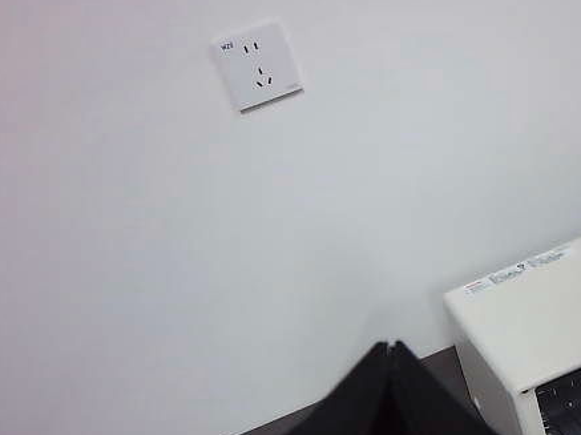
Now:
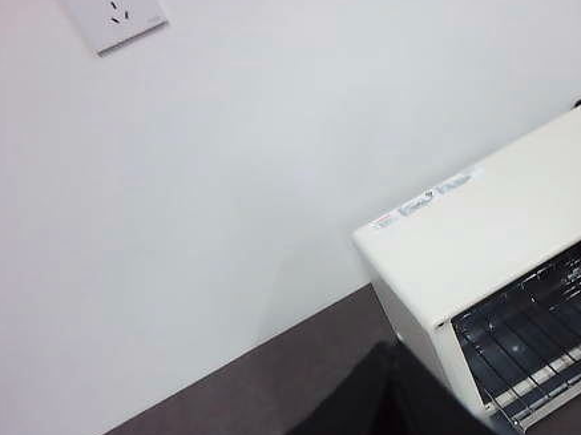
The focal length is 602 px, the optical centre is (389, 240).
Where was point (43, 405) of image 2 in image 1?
[135, 421]
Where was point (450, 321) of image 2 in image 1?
[534, 389]
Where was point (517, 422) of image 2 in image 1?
out of view
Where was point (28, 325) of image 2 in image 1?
[137, 344]
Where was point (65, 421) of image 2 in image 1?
out of view
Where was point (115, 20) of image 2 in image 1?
[259, 84]
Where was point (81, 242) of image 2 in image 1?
[196, 274]
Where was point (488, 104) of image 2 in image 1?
out of view
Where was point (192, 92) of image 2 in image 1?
[313, 151]
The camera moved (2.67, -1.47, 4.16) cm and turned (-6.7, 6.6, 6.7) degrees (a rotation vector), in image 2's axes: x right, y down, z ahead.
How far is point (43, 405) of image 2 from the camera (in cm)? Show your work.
In image 1: (135, 421)
Lens distortion: small
Without the rotation = (135, 421) rotated by (6.7, -6.6, -6.7) degrees = (78, 387)
Parallax in x = 78 - 43 = 35 px
Pixels from centre = 78 - 389 = -311 px
Depth = (focal length × move right - pixels from centre × move ahead) / parallax = (602 × 2.67 - (-311) × 4.16) / 35 = (1607.34 - (-1293.76)) / 35 = 2901.1 / 35 = 82.9 cm
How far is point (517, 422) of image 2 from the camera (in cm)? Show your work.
In image 1: out of view, so can't triangulate
Depth by eye ≈ 63.9 cm
